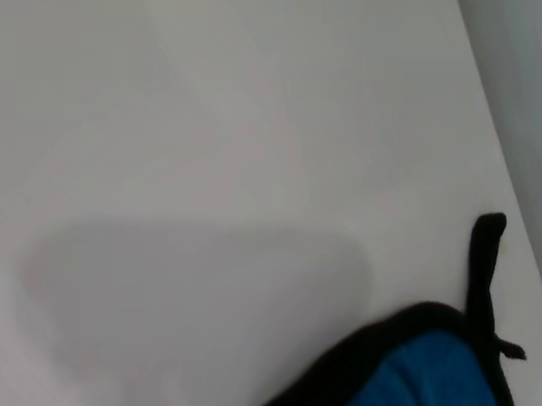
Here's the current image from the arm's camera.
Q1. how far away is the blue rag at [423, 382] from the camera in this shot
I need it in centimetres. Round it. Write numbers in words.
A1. Nineteen centimetres

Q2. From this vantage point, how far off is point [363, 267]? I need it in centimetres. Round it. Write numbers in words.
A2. Nineteen centimetres

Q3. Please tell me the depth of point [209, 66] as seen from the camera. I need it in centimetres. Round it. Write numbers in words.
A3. Seventeen centimetres

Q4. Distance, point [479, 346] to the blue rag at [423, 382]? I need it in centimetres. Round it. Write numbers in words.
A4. Three centimetres

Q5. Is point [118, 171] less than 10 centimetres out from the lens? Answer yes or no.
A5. No

